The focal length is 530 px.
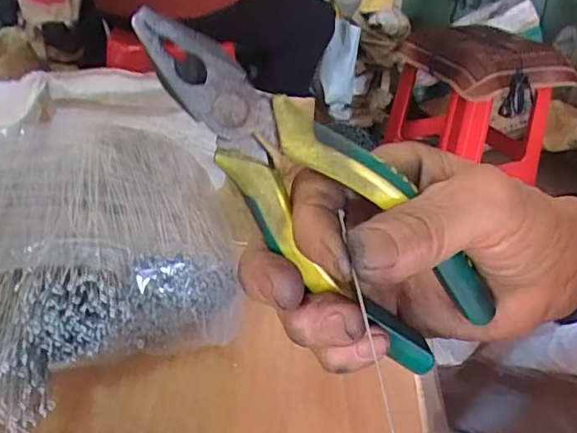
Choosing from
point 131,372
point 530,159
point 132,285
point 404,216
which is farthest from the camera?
point 530,159

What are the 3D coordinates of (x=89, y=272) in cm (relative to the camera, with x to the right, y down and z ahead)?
(-9.6, 2.7, 26.7)

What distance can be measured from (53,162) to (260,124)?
0.25 meters

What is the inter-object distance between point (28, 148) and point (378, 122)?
1.89 metres

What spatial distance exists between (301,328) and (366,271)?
0.125 ft

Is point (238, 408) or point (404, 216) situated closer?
point (404, 216)

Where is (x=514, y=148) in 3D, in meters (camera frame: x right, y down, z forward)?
(0.895, -0.268, 2.046)

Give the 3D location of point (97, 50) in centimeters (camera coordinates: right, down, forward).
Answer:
(-79.6, -69.6, 229.4)

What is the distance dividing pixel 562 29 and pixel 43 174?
2508mm

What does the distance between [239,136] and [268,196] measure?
0.02 m

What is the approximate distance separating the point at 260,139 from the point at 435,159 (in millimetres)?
67

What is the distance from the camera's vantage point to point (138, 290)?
0.929 feet

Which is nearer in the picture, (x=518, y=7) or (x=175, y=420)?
(x=175, y=420)

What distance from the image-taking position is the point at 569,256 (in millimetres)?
198

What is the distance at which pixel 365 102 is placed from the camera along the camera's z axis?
214.6 centimetres

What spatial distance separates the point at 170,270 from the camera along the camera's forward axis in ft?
0.94

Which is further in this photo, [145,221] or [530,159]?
[530,159]

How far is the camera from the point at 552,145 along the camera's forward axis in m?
1.87

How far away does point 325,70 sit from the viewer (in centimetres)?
211.2

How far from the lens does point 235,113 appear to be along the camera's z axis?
0.17 m

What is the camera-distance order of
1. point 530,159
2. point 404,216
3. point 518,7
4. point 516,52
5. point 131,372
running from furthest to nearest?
point 518,7 → point 530,159 → point 516,52 → point 131,372 → point 404,216

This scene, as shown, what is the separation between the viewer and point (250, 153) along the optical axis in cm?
17.6

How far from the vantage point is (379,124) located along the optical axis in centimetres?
213.2
